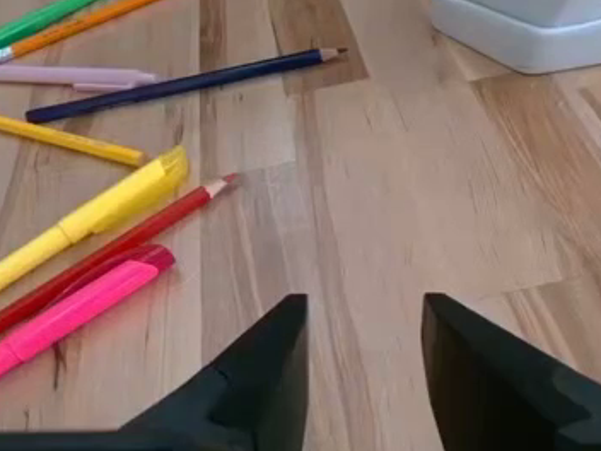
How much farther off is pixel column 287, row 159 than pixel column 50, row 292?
0.033 m
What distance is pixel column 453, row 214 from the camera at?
0.213 m
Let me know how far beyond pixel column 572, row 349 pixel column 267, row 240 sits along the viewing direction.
0.048 m
